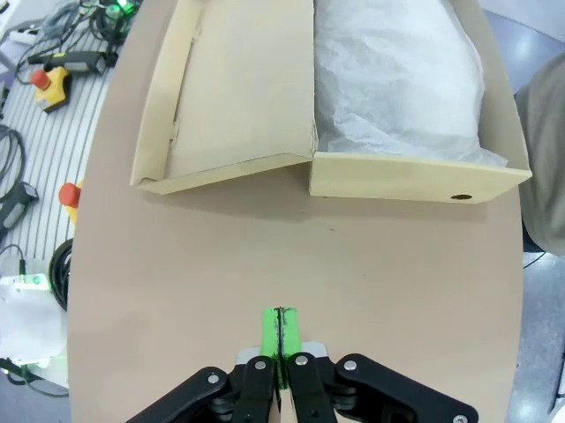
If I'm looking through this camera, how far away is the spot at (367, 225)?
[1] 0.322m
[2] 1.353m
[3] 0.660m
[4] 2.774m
[1]
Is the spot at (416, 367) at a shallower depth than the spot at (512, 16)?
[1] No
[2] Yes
[2]
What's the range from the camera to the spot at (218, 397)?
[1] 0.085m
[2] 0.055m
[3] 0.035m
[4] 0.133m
[1]
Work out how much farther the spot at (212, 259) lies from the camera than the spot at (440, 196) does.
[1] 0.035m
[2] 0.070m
[2]
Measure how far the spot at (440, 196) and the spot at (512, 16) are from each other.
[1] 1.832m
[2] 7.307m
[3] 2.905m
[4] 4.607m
[1]
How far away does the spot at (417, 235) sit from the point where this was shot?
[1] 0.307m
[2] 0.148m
[1]
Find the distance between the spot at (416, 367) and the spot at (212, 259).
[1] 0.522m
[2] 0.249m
[2]
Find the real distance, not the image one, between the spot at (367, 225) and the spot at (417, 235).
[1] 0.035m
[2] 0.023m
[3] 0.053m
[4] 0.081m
[3]
